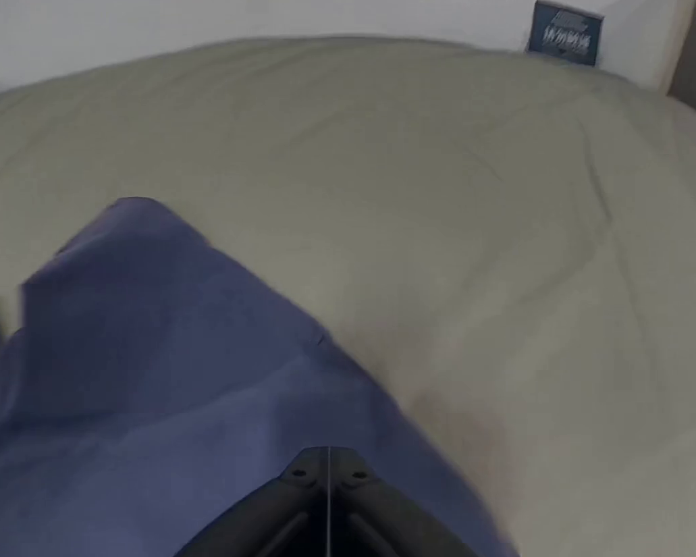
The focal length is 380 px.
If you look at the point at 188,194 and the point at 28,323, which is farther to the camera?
the point at 188,194

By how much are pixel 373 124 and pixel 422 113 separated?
6.2 cm

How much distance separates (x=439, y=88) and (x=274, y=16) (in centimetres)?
45.3

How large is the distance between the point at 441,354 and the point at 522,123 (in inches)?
12.56

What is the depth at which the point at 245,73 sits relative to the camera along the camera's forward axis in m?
0.48

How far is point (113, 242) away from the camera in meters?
0.23

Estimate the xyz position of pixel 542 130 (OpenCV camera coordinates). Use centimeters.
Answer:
(21.8, -16.5, 37.6)

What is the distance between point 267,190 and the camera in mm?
290

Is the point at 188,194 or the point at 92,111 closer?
the point at 188,194

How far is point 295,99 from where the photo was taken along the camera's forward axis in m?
0.41

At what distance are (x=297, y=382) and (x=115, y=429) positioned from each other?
3.90 inches

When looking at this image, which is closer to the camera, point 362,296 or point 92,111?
point 362,296

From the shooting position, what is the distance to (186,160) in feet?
1.06

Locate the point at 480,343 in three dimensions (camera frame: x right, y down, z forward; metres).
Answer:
(0.073, 0.036, 0.203)

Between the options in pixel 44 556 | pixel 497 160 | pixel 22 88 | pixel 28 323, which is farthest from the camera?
pixel 22 88

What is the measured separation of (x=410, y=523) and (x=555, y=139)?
415mm

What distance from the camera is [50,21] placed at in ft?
1.96

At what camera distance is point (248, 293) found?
0.727ft

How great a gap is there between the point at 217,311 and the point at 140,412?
72mm

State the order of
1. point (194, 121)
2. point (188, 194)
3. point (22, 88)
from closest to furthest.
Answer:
1. point (188, 194)
2. point (194, 121)
3. point (22, 88)

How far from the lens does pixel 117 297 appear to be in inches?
8.28

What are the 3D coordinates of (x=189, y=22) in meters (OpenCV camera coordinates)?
(-0.333, -0.550, 0.657)

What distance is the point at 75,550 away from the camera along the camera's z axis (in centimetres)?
11.8
